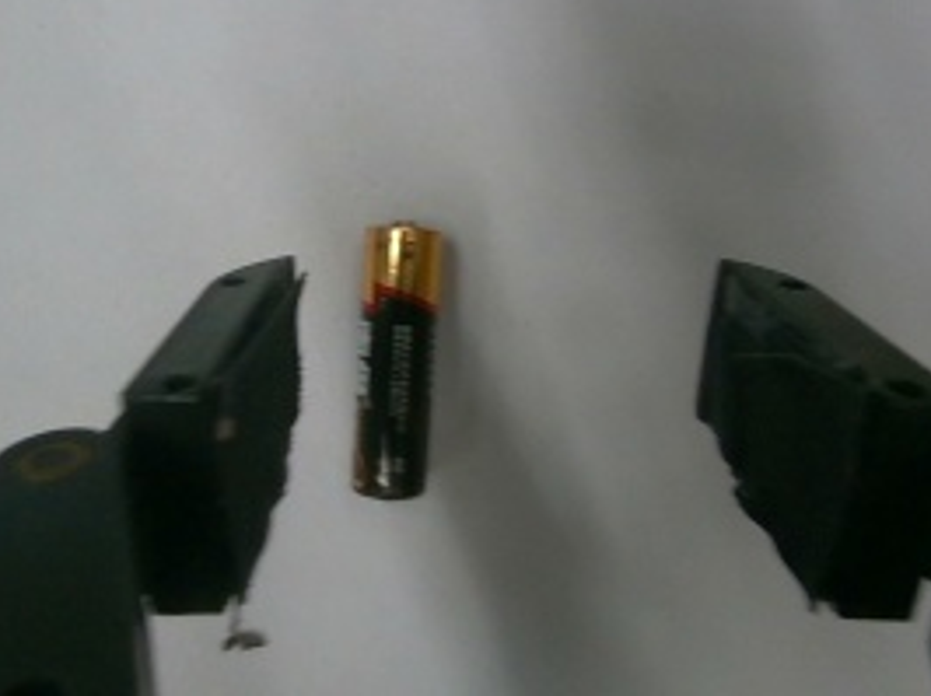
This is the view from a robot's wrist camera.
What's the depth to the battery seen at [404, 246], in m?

Around 0.138 m.

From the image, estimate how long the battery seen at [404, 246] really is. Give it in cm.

It measures roughly 5.0 cm.

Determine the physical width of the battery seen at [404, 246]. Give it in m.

Looks like 0.013 m.

